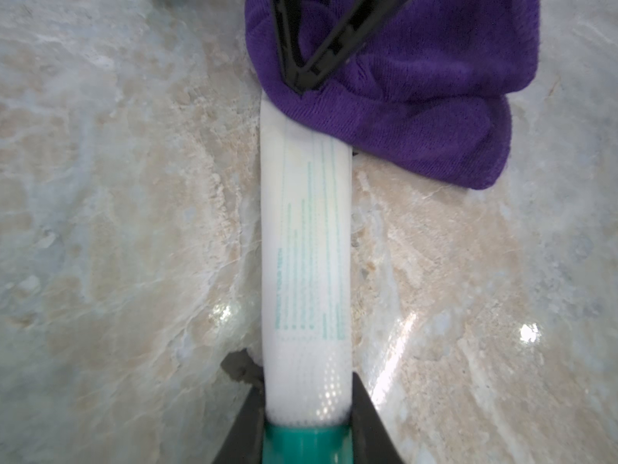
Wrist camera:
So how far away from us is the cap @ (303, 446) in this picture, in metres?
0.071

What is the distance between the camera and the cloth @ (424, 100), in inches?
5.0

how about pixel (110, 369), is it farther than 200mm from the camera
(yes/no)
no

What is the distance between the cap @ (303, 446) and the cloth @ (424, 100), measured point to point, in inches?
5.5

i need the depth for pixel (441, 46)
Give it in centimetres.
11.9

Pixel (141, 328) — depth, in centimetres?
9.7

